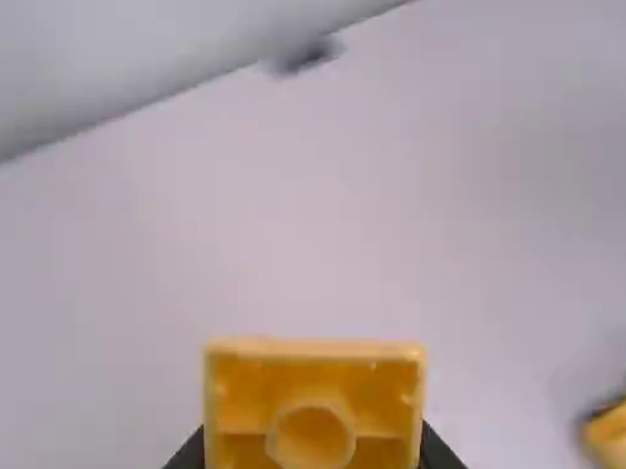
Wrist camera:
How far from the camera would you say the point at (267,254) is in centimetres?
Answer: About 33.2 cm.
From the camera's viewpoint, is the point at (142,138) closer in than the point at (272,22)? (Y/N)
Answer: Y.
Work out how much farther the point at (615,226) lies from the camera than the point at (157,358) does. Measure in centimetres.
Answer: About 8.0 cm.
